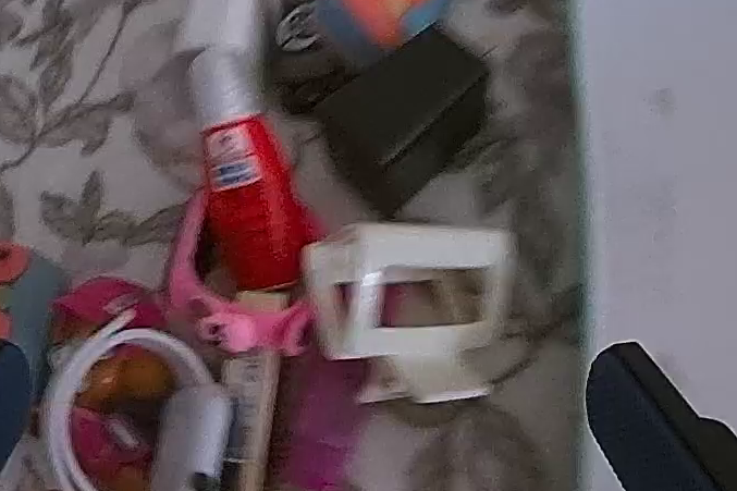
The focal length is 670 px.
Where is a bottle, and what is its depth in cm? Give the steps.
Position in the image: (250, 208)
Edge pixels: (234, 56), (262, 288)
Apparent size = √((262 − 234)² + (288 − 56)²) = 234 px
Actual size ≈ 7.2 cm
Distance = focal length × actual size ÷ apparent size = 670 × 7.2 ÷ 234 = 20.6 cm
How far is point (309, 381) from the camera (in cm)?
18.8
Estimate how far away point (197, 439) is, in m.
0.158
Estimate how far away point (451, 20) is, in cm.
25.4
